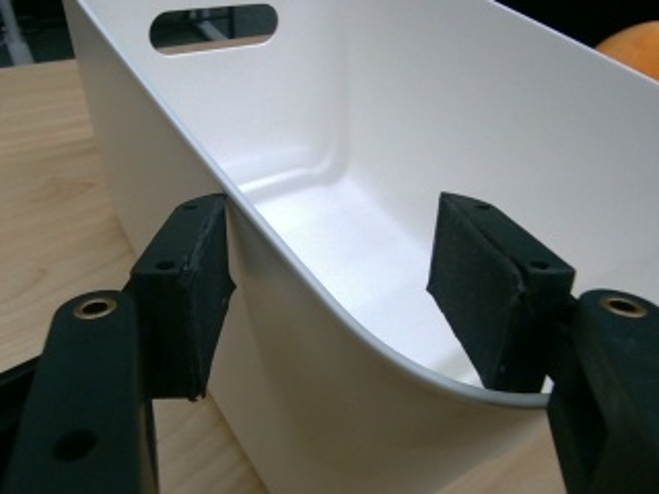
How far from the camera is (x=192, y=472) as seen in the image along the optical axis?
190 millimetres

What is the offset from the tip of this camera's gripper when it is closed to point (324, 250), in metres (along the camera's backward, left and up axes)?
(-0.177, 0.002, -0.007)

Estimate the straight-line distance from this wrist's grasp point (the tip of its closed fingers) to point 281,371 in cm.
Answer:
3.8

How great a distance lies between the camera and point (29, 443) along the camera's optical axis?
4.6cm

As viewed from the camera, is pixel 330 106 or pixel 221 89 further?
pixel 330 106

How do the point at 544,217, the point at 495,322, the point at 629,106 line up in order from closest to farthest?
the point at 495,322 < the point at 629,106 < the point at 544,217

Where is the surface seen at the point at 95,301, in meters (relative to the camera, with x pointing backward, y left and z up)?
(-0.069, 0.037, -0.009)

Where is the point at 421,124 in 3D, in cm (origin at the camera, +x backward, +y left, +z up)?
(-29.2, -5.9, 7.9)

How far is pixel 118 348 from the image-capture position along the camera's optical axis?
0.06m

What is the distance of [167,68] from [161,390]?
236 millimetres

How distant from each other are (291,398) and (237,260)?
3.7 cm

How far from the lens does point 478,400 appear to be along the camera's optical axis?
0.245ft

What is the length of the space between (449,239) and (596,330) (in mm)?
40

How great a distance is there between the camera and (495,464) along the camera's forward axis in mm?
213

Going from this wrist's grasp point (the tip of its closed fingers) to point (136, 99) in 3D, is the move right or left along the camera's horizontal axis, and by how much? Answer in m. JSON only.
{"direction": "left", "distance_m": 0.064}

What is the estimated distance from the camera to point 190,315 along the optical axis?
0.07 m

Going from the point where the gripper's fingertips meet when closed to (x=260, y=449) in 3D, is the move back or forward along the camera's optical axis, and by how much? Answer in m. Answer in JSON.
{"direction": "forward", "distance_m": 0.056}

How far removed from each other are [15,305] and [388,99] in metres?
0.25

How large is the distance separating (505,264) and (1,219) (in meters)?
0.29

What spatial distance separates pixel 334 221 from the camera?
0.30m

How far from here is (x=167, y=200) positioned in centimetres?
16.1

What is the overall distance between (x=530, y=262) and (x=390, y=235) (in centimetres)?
22.4

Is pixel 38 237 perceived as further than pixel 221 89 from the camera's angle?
No

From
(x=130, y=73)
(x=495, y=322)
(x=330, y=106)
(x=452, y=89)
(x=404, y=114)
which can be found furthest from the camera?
(x=330, y=106)

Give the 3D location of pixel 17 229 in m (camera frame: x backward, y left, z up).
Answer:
(-0.252, 0.184, 0.010)

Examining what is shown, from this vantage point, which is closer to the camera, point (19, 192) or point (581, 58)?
point (581, 58)

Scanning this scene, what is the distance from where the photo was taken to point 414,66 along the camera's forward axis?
0.29 m
